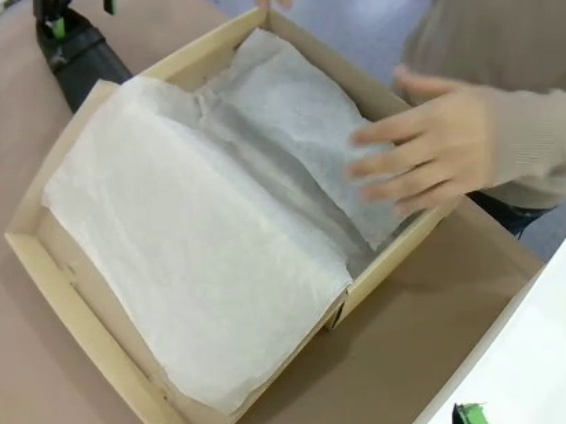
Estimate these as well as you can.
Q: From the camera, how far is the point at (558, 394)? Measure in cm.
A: roughly 47.0 cm
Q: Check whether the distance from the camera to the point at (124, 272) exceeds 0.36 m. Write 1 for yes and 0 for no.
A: 1
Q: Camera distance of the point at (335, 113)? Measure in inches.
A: roughly 21.1 in
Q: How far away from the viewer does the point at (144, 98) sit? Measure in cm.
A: roughly 50.5 cm
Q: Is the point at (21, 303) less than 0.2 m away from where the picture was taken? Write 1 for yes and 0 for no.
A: 0
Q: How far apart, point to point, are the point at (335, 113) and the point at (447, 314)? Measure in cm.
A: roughly 25.5 cm
